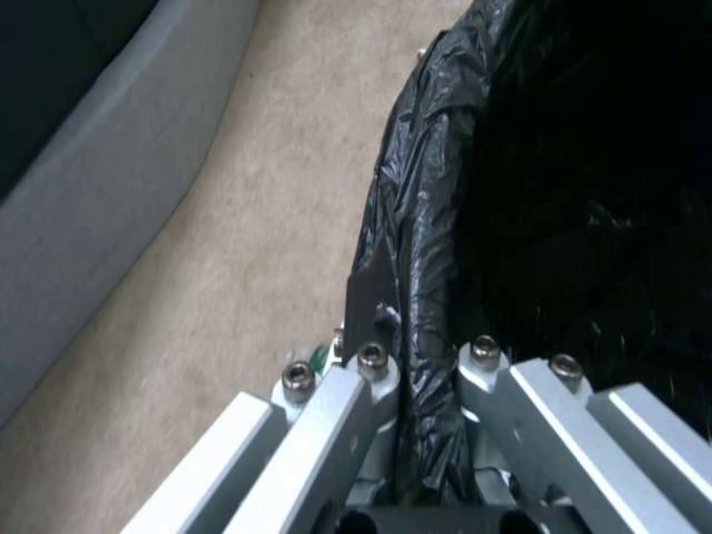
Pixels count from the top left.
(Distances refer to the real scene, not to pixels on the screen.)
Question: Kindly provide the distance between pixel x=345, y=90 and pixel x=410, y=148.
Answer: 0.597 meters

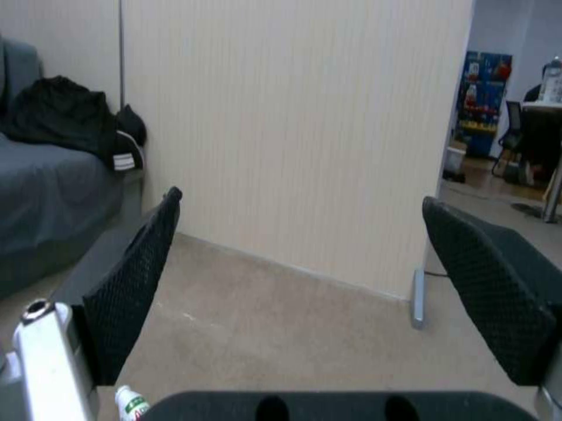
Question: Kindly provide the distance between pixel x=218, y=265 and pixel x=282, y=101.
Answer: 0.521 meters

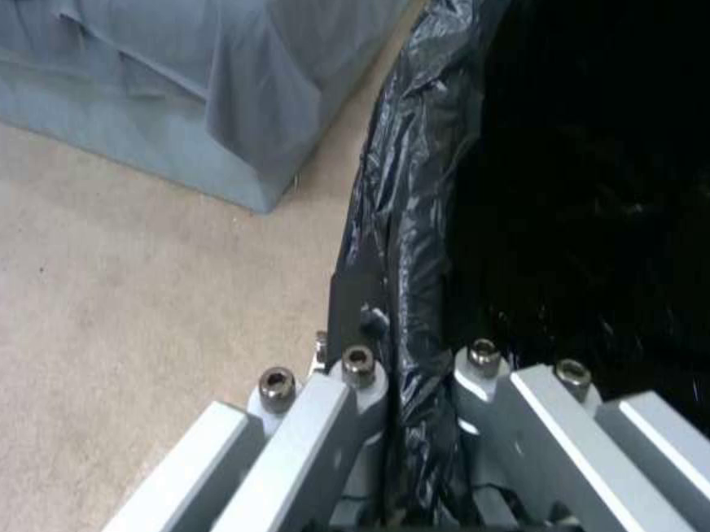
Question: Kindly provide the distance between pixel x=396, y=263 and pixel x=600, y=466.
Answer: 0.061 meters

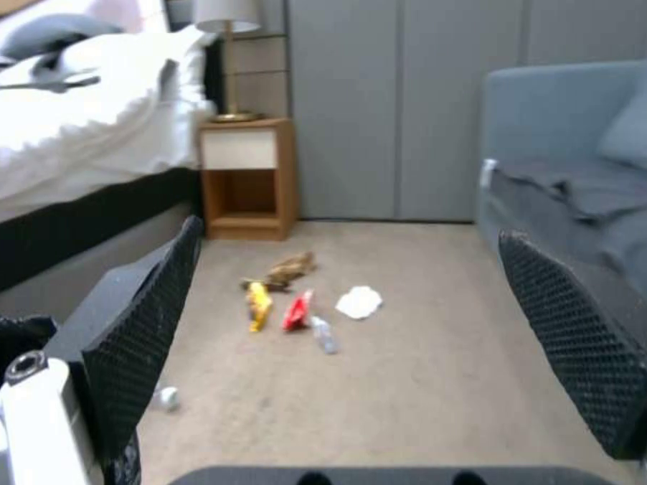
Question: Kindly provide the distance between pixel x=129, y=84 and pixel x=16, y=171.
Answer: 0.497 meters

